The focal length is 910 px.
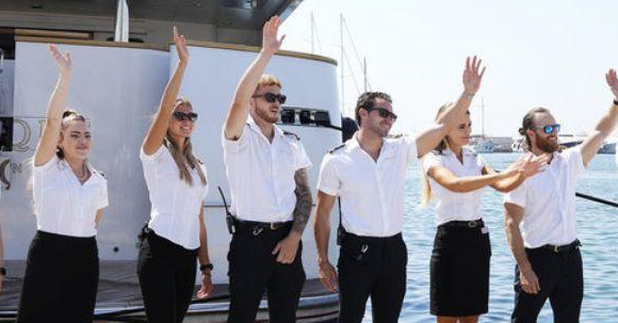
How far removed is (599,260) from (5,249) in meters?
14.4

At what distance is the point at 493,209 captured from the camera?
110ft

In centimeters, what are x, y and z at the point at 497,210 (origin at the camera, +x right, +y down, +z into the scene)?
(681, 177, 3283)

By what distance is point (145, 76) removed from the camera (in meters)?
8.72

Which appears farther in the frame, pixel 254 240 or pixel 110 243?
pixel 110 243

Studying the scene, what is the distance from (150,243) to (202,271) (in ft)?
1.68

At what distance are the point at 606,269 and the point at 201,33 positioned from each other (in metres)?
9.62

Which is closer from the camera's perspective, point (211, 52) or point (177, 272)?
point (177, 272)

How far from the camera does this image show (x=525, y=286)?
4639mm

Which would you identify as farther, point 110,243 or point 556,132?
point 110,243

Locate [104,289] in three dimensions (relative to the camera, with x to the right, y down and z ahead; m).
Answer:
(-1.73, 1.09, 7.80)

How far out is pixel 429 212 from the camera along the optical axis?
38765 mm

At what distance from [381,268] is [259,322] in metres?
3.29

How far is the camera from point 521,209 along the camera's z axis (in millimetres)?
4737

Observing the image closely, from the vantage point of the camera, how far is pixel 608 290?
1552 cm

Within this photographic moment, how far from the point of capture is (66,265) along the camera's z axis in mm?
4165

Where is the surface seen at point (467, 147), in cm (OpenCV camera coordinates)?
(84, -7, 481)

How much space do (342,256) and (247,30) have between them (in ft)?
34.2

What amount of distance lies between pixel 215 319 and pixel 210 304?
0.43 ft

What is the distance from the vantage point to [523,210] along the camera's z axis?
4.76m

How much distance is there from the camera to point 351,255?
4426 millimetres
